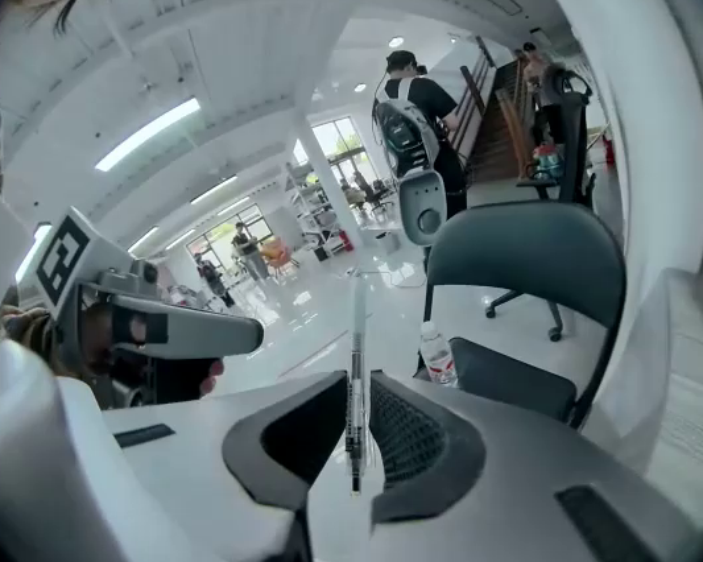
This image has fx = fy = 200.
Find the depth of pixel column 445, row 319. 1.23 m.
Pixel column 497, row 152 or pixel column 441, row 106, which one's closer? Pixel column 441, row 106.
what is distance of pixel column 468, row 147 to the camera 2.96 m.
